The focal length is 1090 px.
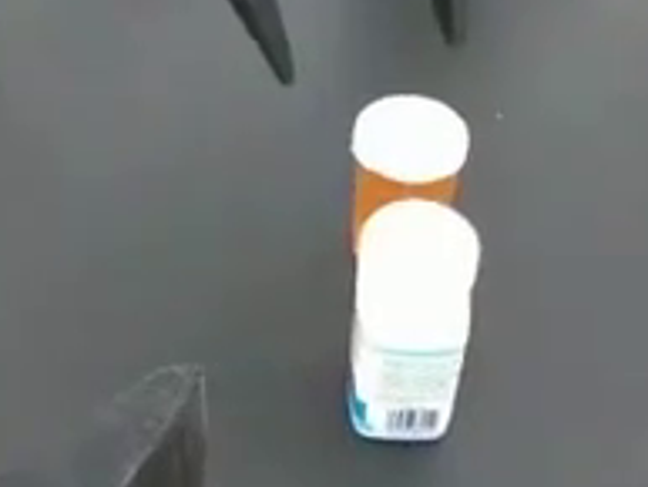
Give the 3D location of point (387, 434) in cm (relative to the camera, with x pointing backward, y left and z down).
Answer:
(-40.6, -2.4, 7.1)

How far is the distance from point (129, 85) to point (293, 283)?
0.154 metres

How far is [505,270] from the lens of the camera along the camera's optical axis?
47.3cm

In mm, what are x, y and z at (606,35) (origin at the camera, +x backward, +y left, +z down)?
(-596, -156, -115)

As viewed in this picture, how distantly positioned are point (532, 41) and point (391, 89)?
0.303 feet

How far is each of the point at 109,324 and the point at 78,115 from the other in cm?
13.2

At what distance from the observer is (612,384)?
0.433 meters

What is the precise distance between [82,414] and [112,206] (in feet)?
0.365

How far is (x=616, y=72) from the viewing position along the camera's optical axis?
574mm

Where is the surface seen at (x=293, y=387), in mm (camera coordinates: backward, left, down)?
(-425, 12, 56)

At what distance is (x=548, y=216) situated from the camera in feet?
1.627

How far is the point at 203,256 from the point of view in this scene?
47.0 cm

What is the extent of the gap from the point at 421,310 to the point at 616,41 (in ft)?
0.973

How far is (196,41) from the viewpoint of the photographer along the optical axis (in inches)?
22.57

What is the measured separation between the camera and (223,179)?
1.652 feet

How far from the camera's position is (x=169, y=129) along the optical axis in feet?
1.725

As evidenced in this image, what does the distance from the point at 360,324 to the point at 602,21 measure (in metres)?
0.309

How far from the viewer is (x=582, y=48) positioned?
1.927ft
